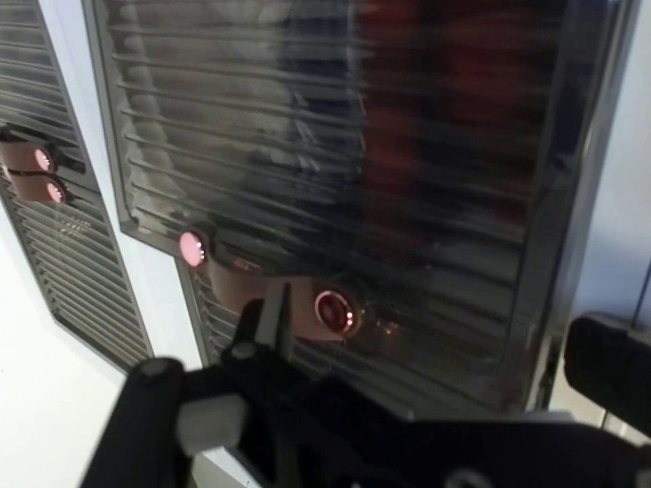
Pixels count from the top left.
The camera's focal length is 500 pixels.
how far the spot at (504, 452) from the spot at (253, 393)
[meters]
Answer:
About 0.049 m
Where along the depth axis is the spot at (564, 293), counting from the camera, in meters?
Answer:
About 0.147 m
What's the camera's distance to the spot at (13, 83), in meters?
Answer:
About 0.341 m
